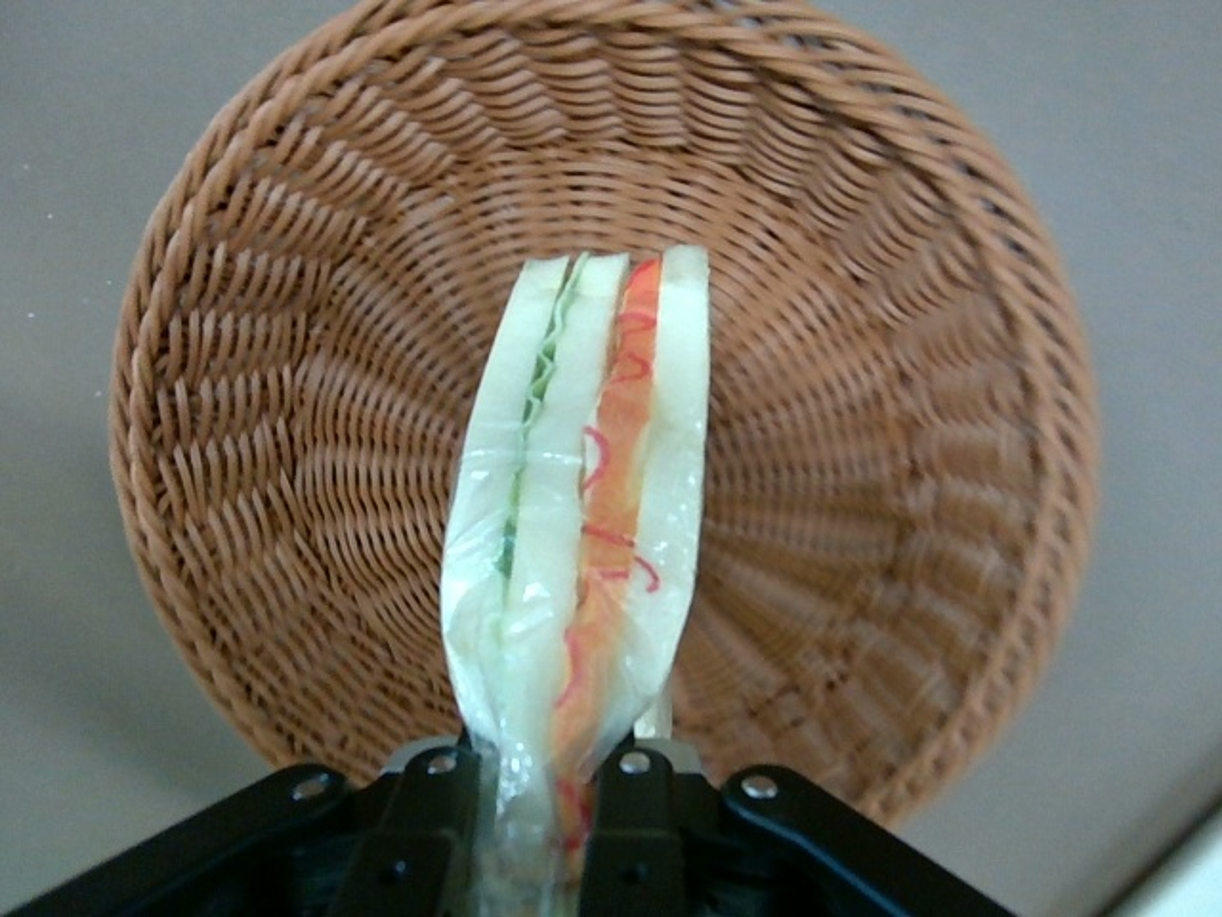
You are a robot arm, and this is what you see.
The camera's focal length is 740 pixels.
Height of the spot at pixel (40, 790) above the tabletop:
0 cm
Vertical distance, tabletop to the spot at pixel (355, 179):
3 cm
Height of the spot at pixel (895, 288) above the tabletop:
3 cm
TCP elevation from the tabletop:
12 cm
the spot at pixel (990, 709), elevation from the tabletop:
6 cm
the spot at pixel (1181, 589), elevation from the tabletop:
0 cm
